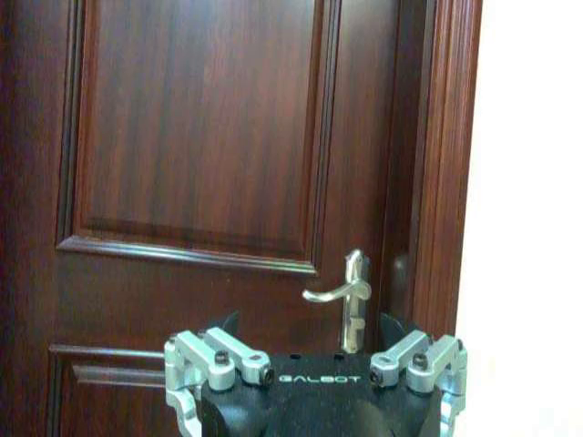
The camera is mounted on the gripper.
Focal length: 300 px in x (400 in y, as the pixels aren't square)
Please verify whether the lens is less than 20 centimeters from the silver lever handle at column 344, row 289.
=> No.
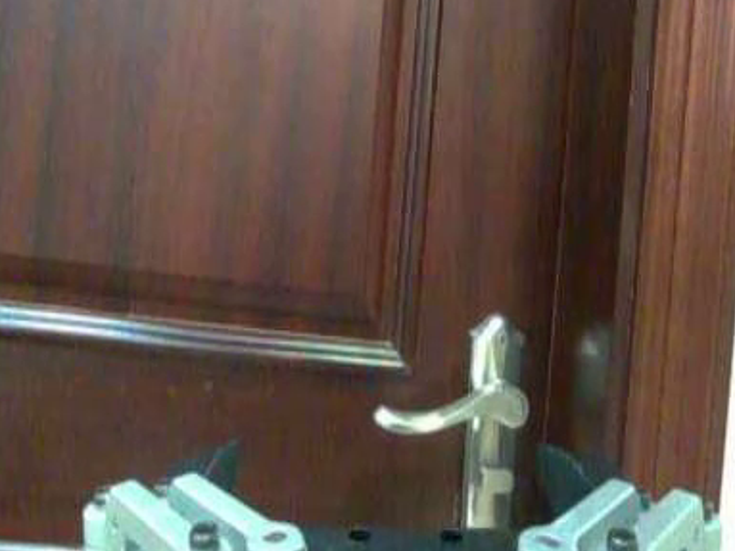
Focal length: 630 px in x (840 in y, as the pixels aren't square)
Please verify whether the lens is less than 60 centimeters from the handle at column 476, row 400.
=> Yes.
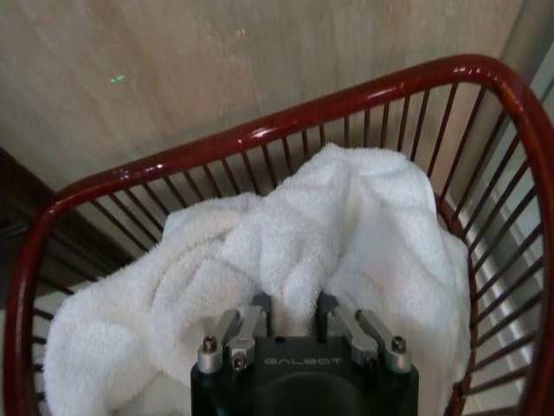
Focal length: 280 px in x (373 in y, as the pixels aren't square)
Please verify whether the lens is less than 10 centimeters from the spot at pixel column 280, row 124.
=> No.
